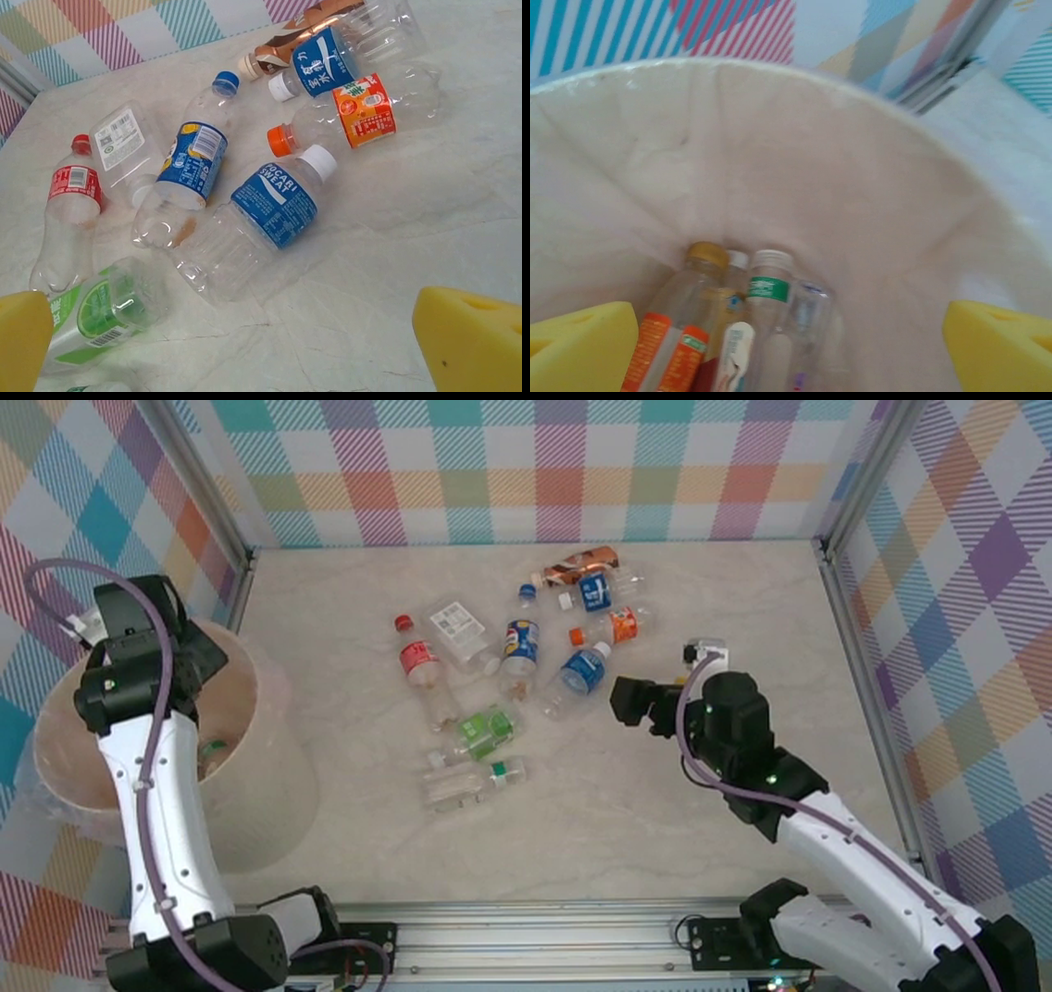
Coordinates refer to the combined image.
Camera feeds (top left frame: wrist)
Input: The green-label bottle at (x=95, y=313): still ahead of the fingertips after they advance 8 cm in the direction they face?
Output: yes
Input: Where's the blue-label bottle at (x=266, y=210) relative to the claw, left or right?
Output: right
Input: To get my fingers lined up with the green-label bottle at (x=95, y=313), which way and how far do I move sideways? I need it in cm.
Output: left by 11.2 cm
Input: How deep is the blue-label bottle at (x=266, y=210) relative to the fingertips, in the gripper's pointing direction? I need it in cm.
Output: 17.4 cm
